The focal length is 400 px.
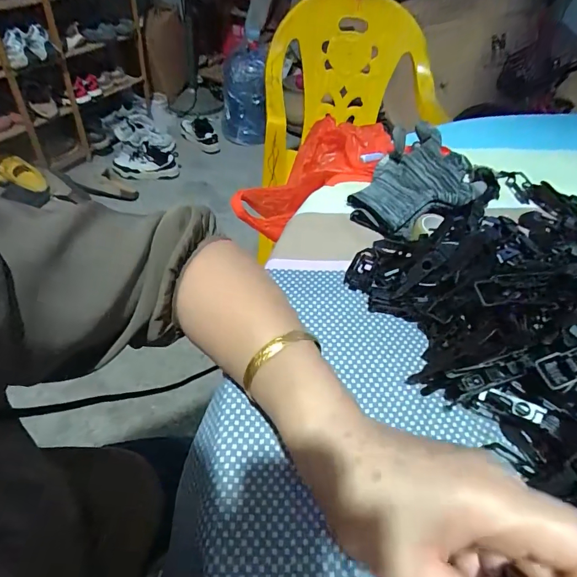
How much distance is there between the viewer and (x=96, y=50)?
1.894 m

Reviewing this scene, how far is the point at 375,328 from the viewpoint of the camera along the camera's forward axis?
323 millimetres

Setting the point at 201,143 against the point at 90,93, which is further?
the point at 201,143

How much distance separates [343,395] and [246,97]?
2255 millimetres

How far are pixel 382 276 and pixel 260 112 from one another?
215.5cm

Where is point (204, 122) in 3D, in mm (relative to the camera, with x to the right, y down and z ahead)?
(-465, -923, 2208)

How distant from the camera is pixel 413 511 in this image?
147 millimetres

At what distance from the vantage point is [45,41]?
1615mm

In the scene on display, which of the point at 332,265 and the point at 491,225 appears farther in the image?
the point at 491,225

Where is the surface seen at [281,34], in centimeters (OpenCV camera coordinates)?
(-2.6, -87.6, 136.7)

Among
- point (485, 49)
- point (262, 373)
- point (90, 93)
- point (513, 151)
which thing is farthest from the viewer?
point (485, 49)

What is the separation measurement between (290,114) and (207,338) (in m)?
2.204

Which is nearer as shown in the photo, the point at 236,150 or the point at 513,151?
the point at 513,151

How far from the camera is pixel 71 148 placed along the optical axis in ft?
6.572

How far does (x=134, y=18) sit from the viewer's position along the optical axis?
214.5 cm

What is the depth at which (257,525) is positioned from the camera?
21.9cm

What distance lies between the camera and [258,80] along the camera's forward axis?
77.20 inches

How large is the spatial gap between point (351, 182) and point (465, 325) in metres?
0.241

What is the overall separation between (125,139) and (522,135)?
1977mm

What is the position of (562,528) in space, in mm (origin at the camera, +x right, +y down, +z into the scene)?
(90, 79, 131)

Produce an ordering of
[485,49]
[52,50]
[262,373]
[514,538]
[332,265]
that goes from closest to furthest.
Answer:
[514,538] → [262,373] → [332,265] → [52,50] → [485,49]

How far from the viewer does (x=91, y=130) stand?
6.641 ft

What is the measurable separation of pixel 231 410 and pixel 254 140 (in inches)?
85.03
